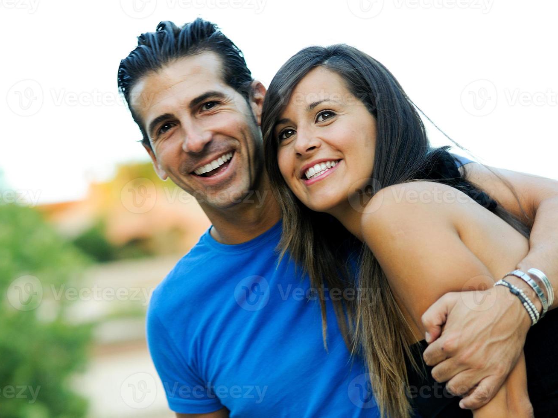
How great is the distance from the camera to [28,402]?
199 inches

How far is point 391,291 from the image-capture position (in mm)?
1900

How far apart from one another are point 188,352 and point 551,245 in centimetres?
145

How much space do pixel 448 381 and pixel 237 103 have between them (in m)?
1.43

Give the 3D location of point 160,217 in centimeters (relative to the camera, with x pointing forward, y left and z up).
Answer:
(1306, 265, -19)

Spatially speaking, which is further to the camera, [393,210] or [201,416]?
[201,416]

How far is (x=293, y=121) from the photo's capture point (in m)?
2.05

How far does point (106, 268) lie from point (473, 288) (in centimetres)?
1124

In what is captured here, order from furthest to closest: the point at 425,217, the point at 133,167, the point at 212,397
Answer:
the point at 133,167
the point at 212,397
the point at 425,217

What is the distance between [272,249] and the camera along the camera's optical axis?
2412 millimetres

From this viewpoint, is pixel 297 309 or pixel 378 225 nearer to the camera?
pixel 378 225

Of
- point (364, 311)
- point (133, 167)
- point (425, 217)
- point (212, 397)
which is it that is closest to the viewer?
point (425, 217)

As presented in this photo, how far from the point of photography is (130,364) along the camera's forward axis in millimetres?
8991

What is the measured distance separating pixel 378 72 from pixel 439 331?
99cm

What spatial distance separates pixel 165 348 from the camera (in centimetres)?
246

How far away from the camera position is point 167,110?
2.36 metres

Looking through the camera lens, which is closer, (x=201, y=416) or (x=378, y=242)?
(x=378, y=242)

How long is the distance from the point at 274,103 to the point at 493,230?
0.88 meters

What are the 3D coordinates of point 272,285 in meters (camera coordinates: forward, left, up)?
(2.30, 0.03, -0.30)

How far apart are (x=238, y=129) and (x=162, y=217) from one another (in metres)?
11.0

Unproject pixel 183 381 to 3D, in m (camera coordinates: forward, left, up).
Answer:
(2.47, 0.40, -0.73)

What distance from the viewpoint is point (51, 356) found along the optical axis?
5.35m

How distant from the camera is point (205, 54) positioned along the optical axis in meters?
2.50
